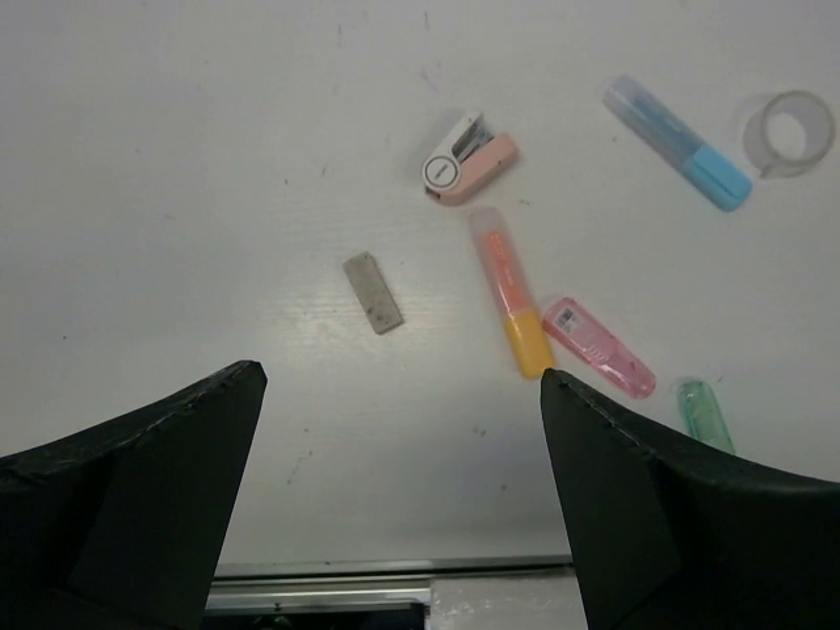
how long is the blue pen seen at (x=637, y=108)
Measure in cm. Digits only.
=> 11.7
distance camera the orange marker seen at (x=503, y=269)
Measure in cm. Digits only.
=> 34.0
